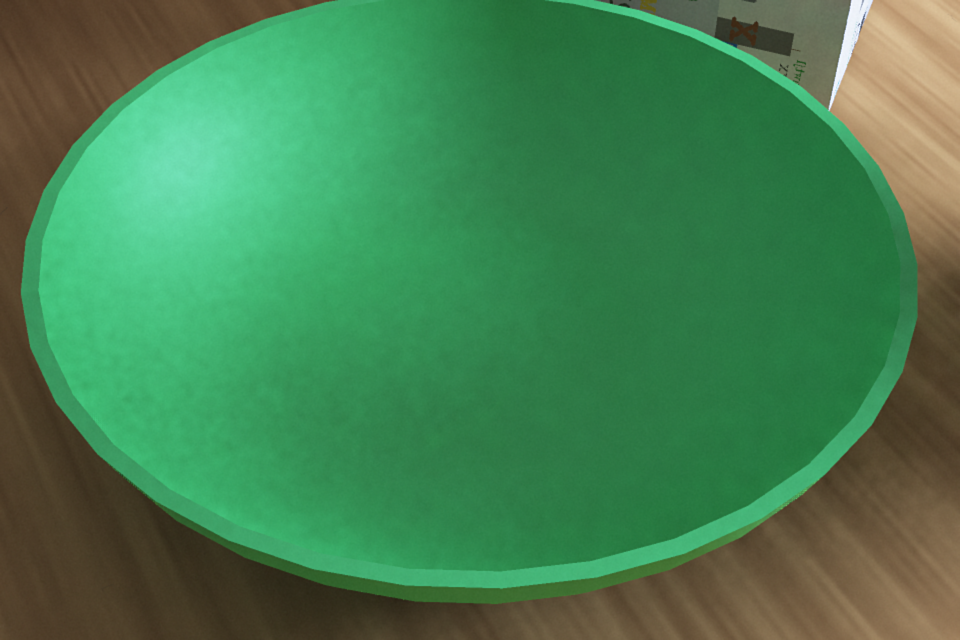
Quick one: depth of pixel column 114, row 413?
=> 26.4 cm
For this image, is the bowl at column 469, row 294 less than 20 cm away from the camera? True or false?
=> false
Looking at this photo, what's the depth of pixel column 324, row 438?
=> 28.8 cm
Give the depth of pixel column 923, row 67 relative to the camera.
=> 38.3 cm
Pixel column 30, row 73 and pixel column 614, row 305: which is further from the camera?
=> pixel column 30, row 73
